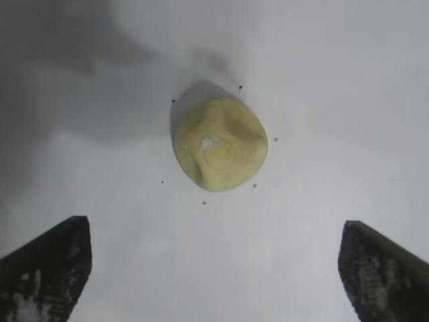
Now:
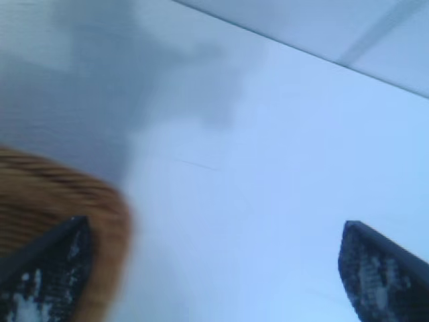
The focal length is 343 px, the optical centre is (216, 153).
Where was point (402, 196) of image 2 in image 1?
out of view
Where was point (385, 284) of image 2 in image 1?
on the gripper
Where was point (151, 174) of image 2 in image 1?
out of view
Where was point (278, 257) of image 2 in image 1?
out of view
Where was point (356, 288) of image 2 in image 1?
on the gripper
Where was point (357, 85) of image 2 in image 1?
out of view
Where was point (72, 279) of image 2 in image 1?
on the gripper
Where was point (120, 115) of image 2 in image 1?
out of view
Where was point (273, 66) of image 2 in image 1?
out of view
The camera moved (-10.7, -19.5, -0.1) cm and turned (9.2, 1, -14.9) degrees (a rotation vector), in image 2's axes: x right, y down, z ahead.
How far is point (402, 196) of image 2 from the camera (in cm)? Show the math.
Same point in image 1: out of view, so can't triangulate
Depth by eye: about 26.1 cm
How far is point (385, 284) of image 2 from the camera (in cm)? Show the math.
Same point in image 1: it moves with the camera, so can't triangulate
Depth by eye: about 9.5 cm
